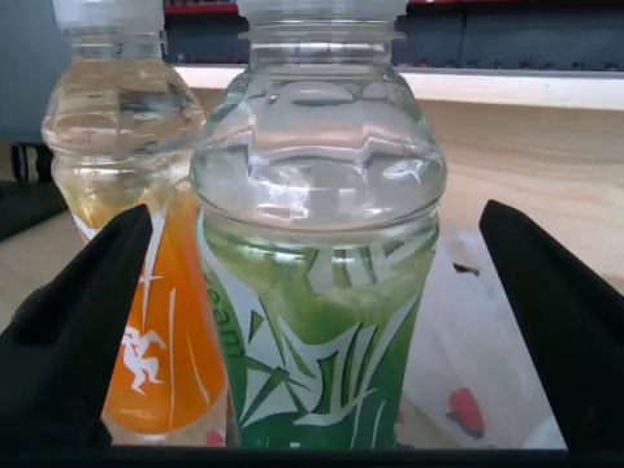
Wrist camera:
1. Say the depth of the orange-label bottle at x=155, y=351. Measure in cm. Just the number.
19.4
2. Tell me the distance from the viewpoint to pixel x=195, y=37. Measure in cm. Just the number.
198.8
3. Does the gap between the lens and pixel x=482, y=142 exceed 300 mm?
yes
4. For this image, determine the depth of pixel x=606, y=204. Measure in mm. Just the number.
389
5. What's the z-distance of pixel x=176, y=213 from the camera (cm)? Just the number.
17.9
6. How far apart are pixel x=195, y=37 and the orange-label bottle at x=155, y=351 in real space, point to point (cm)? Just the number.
210.9
